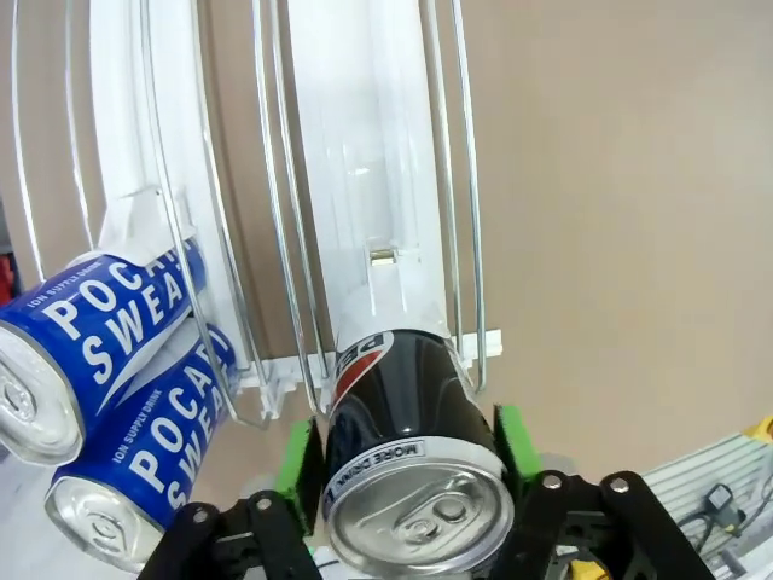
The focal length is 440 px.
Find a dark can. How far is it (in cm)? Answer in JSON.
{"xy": [417, 502], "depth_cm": 10.6}
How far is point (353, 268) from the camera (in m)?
0.230
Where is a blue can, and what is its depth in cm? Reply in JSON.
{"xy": [114, 500], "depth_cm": 11.3}
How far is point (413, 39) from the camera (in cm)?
19.1
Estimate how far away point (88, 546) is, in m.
0.118
